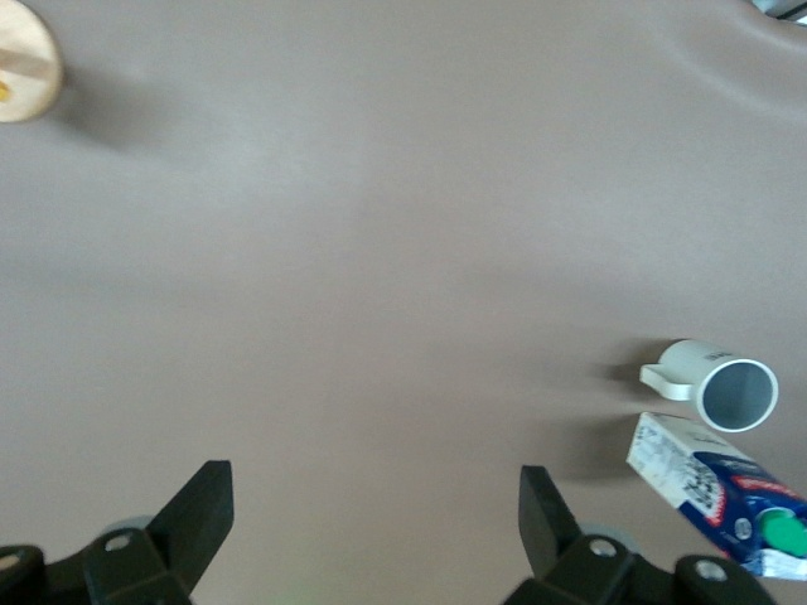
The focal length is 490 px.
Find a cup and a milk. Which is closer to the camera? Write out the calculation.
Cup: pixel (725, 383), depth ≈ 56.7 cm
Milk: pixel (725, 484), depth ≈ 45.5 cm
Depths: 45.5 < 56.7
Closer to the camera: milk
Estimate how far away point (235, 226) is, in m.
0.572
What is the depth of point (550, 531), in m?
0.115
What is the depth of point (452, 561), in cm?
65.9
